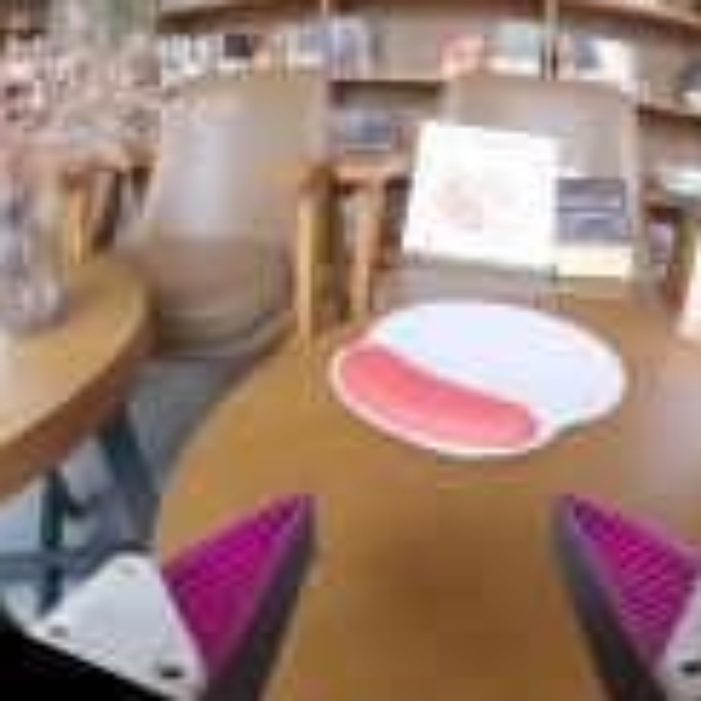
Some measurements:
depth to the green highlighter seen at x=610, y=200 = No green highlighter visible.
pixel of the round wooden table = x=428, y=588
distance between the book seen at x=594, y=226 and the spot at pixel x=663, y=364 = 23 inches.
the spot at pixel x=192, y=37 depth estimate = 75 inches.
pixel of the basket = Can't see any basket.
